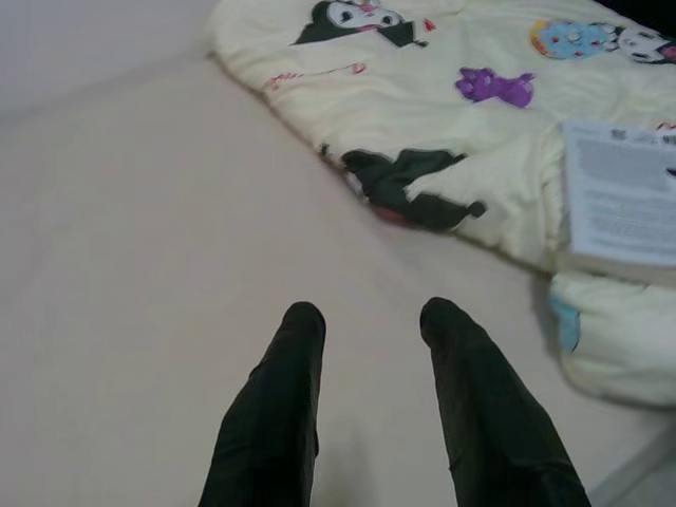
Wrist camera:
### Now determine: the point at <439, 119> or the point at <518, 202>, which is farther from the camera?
the point at <439, 119>

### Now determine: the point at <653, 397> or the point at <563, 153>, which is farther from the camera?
the point at <563, 153>

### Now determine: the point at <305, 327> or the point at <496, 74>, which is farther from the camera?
the point at <496, 74>

